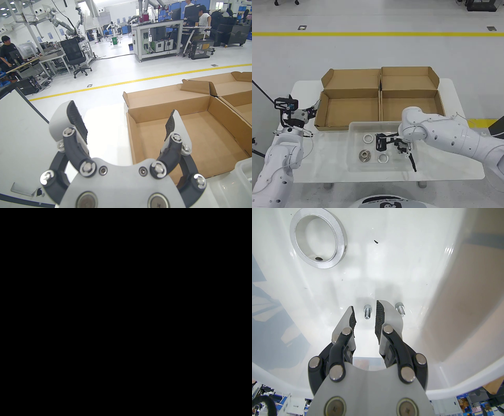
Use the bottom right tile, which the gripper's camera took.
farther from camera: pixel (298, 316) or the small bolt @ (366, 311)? Pixel (298, 316).
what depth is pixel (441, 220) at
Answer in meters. 0.078 m.
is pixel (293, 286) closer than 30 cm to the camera Yes.
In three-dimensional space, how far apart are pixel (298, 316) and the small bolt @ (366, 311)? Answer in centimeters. 12.1 cm.
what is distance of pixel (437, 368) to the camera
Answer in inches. 4.7 in.
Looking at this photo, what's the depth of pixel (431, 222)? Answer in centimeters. 8.0 cm.
